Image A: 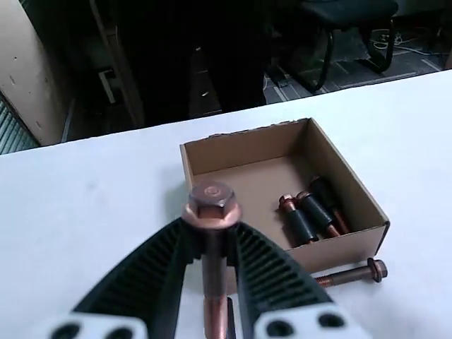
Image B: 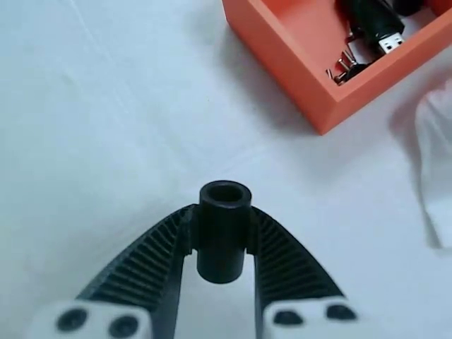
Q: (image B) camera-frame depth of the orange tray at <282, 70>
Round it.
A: 0.18 m
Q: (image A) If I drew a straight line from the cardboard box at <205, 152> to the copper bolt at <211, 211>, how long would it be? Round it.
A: 0.25 m
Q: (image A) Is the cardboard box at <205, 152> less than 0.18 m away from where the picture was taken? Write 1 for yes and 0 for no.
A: 0
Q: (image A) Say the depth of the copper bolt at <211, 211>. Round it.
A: 0.12 m
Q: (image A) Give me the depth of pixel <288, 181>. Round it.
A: 0.37 m
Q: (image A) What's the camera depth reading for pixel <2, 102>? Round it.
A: 0.88 m
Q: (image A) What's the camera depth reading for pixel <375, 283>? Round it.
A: 0.27 m
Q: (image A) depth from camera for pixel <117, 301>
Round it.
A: 0.08 m
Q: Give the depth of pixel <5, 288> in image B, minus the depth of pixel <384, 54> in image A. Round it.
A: -1.65 m
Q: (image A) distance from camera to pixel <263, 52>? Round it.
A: 0.91 m
